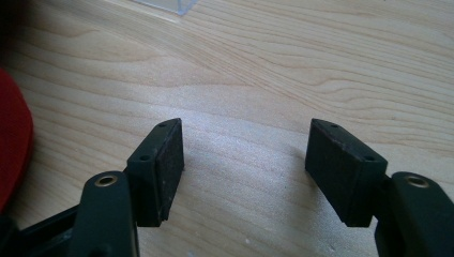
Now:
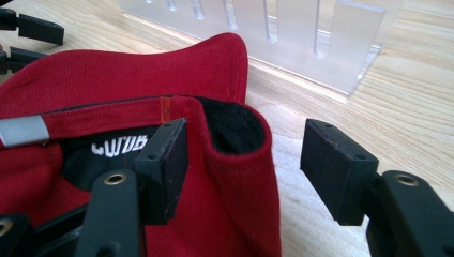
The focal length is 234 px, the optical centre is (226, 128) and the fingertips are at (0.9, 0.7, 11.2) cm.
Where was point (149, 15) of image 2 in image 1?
out of view
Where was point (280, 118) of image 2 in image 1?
[102, 44]
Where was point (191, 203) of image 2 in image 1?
out of view
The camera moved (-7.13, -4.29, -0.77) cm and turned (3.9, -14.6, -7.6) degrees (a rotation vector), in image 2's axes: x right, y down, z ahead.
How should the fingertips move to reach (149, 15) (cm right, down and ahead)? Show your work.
Match in image 1: out of view, so can't triangulate
Depth ≈ 27.0 cm
Right of the camera = (x - centre x) · depth / focal length = (149 - 226) · 27.0 / 234 = -8.9 cm
Down from the camera = (y - centre y) · depth / focal length = (15 - 128) · 27.0 / 234 = -13.0 cm
From the fingertips = (right, down, depth) - fingertips = (-8.9, -13.0, 27.0) - (0.9, 0.7, 11.2) = (-9.8, -13.7, 15.8) cm
If I closed now, would that point be between the fingertips? no
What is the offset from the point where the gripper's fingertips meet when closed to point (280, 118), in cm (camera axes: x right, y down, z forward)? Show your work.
Match in image 1: (102, 44)
Lens distortion: small
With the camera's turn undone = (102, 44) rotated by (-3.9, 14.6, 7.6) degrees = (182, 58)
Disparity in x = 182 - 280 = -98 px
Pixels from centre = 182 - 226 = -44 px
Depth = (focal length · move right - pixels from centre · move ahead) / disparity = (234 · (-7.13) - (-44) · (-0.77)) / (-98) = (-1668.42 - 33.88) / (-98) = -1702.3 / (-98) = 17.4 cm
Right of the camera = (x - centre x) · depth / focal length = (280 - 226) · 17.4 / 234 = 4.0 cm
Down from the camera = (y - centre y) · depth / focal length = (118 - 128) · 17.4 / 234 = -0.7 cm
From the fingertips = (right, down, depth) - fingertips = (4.0, -0.7, 17.4) - (0.9, 0.7, 11.2) = (3.1, -1.4, 6.2) cm
If I closed now, would that point be between the fingertips? no
